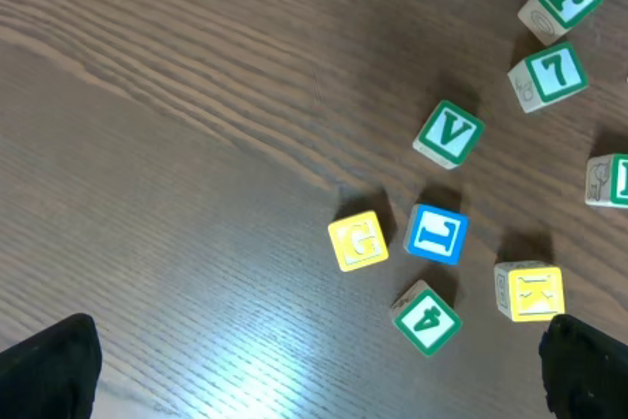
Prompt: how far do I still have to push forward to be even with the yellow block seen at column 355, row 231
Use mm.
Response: 164 mm.

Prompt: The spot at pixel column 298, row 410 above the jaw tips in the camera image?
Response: No.

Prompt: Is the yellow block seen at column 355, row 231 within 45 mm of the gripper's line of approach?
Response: No.

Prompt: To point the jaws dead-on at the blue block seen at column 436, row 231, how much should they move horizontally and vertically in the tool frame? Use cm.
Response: 7.1 cm to the right, then 7.4 cm down.

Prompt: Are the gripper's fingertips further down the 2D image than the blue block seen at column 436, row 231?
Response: Yes.

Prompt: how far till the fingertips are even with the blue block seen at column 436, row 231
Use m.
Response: 0.160 m.

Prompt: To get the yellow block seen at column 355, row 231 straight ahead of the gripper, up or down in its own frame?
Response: Down.

